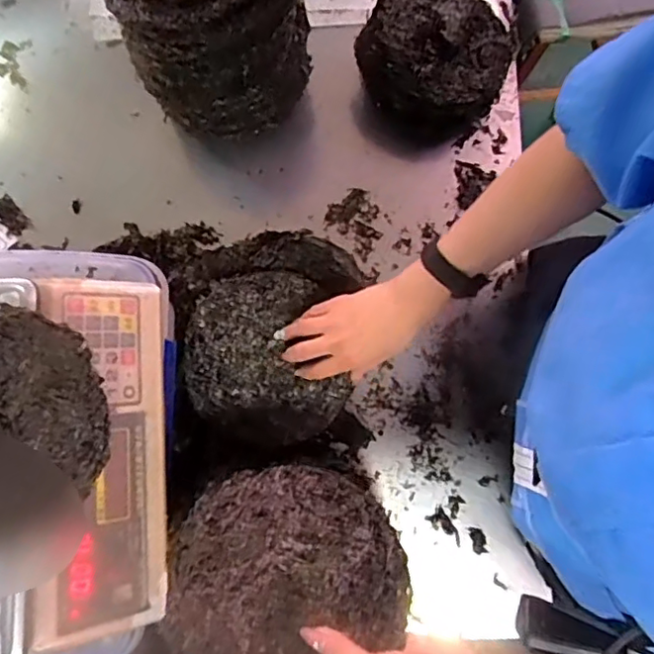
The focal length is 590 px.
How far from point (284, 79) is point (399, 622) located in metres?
0.611

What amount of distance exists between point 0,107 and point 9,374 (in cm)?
55.4

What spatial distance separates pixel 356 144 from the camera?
0.870 meters

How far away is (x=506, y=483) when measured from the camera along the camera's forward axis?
0.777m

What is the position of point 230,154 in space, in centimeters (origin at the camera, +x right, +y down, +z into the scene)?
(-14.0, -24.9, 83.1)

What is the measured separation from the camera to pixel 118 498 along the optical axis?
0.565 m

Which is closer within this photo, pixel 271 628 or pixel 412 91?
pixel 271 628

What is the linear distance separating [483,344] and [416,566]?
0.954 feet

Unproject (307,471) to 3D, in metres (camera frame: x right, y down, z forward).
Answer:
(-0.019, 0.132, 0.567)

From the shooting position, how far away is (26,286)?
52.9cm

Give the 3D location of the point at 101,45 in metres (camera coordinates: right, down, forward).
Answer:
(-0.338, -0.423, 0.852)

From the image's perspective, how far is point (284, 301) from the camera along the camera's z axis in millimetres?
689

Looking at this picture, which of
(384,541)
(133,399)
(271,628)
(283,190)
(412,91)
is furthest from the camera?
(283,190)

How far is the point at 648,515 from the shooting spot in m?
0.283

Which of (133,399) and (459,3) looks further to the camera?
(459,3)

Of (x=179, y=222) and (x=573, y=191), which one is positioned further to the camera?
(x=179, y=222)

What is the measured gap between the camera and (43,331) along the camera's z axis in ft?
1.619

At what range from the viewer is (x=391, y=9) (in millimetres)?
770

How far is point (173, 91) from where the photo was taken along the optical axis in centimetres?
68.4

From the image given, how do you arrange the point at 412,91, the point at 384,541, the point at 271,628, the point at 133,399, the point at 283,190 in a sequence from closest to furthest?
the point at 271,628, the point at 384,541, the point at 133,399, the point at 412,91, the point at 283,190

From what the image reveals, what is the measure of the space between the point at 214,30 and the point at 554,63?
45.85 inches

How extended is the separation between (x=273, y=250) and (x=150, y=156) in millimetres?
280

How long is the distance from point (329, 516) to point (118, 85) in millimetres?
683
